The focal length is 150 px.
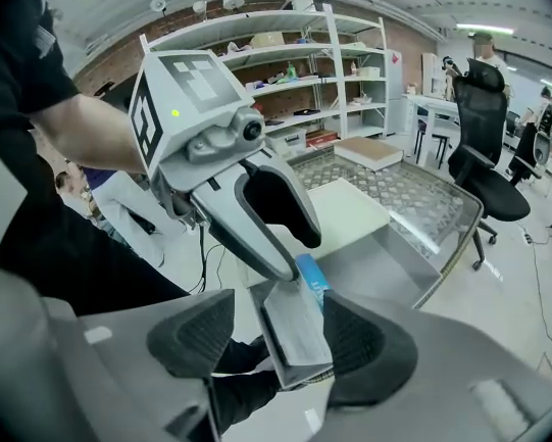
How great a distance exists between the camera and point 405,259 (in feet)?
0.70

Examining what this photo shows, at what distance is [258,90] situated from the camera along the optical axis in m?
1.30

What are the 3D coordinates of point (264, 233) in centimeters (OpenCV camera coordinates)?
(-0.9, 1.0, 12.3)

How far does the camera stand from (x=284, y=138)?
163.6cm

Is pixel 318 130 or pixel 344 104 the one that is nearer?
pixel 344 104

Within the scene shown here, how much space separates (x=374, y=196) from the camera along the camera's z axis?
1.262 feet

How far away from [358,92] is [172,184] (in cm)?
334.8

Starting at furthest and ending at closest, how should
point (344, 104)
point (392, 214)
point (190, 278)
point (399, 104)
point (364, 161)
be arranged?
point (399, 104)
point (344, 104)
point (190, 278)
point (364, 161)
point (392, 214)

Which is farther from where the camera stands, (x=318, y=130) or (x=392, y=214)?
(x=318, y=130)

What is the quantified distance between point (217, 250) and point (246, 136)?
1.56 m

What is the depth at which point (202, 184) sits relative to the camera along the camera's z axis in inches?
4.50

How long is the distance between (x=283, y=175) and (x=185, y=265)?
169.6 cm

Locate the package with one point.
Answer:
[297, 327]

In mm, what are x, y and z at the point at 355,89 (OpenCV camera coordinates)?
(1386, -2296, 1992)

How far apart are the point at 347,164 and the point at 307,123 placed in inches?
85.37

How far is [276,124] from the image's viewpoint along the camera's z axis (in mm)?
1603

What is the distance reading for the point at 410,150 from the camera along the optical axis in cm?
158.5

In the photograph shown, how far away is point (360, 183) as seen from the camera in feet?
1.44
